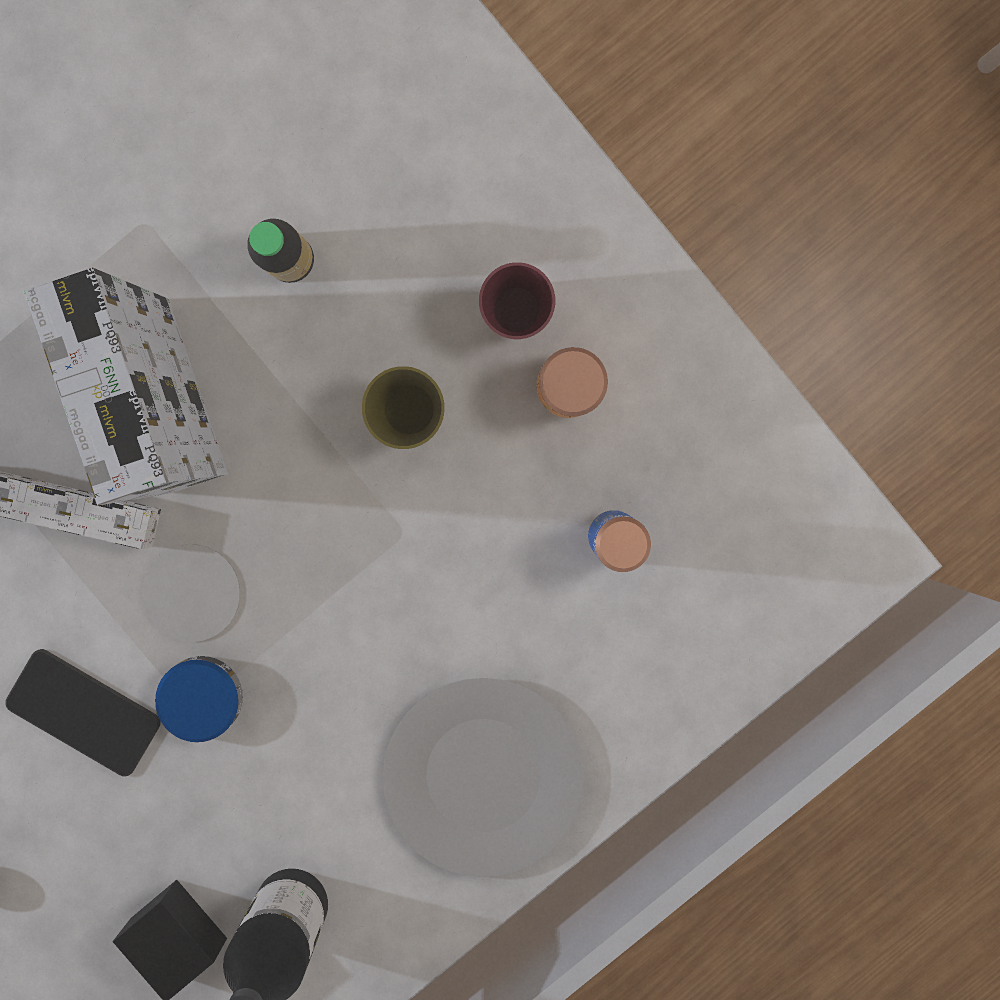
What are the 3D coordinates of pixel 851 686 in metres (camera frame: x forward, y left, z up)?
(1.624, -0.374, -0.199)

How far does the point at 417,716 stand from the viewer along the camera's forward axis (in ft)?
5.171

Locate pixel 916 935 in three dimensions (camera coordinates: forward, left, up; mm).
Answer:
(2515, -687, -718)

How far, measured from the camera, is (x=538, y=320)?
5.053ft

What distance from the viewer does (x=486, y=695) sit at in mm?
1577

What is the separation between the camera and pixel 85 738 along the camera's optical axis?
1.584 meters

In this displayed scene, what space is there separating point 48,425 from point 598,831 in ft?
2.330

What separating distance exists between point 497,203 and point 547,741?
0.557 meters

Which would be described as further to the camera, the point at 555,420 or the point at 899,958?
the point at 899,958

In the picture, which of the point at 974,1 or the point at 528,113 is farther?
the point at 974,1

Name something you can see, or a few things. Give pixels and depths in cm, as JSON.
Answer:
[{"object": "cup", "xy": [403, 407], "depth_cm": 157.3}]

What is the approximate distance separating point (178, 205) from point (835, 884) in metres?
1.595

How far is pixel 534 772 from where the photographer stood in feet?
5.209

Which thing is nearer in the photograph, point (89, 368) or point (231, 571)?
point (89, 368)

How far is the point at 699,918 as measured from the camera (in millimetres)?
2515

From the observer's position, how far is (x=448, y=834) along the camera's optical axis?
62.46 inches

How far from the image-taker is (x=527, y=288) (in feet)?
5.110

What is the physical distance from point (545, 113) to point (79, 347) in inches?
21.93
